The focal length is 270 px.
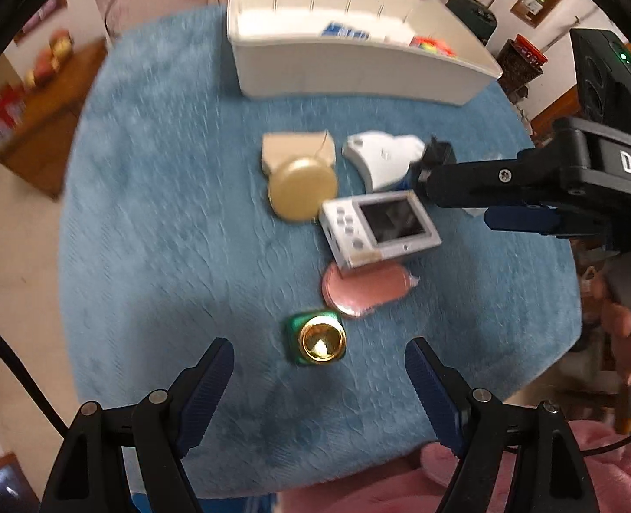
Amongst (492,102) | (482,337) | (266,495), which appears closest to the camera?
(266,495)

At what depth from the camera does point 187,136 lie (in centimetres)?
20.5

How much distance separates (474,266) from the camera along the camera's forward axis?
22.3cm

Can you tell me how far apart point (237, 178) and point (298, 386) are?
0.167 metres

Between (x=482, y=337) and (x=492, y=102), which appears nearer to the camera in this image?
(x=482, y=337)

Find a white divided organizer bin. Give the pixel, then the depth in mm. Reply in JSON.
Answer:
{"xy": [350, 74], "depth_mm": 194}

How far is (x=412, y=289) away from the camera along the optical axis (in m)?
0.206

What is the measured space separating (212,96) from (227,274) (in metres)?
0.184

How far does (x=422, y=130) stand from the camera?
25.0 centimetres

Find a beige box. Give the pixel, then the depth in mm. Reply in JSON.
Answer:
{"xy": [297, 148], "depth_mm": 194}

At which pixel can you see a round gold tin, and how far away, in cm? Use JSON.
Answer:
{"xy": [300, 189], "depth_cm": 17.9}

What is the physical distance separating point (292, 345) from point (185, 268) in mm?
96

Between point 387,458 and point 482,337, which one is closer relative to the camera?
point 387,458

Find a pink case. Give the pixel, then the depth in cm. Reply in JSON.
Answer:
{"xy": [362, 292], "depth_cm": 17.9}

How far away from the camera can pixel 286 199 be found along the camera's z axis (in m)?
0.182

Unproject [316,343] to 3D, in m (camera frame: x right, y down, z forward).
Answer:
(0.001, 0.056, 0.164)

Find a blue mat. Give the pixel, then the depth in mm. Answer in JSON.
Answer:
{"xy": [165, 240], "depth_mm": 182}

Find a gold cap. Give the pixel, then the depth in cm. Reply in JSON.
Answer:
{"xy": [317, 341], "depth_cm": 16.4}

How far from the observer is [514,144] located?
11.15 inches

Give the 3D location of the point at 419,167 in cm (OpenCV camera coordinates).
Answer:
(8.5, -7.4, 20.0)

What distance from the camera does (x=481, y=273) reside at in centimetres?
22.3

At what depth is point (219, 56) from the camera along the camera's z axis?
0.234 meters

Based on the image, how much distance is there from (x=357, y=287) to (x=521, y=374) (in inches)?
9.06
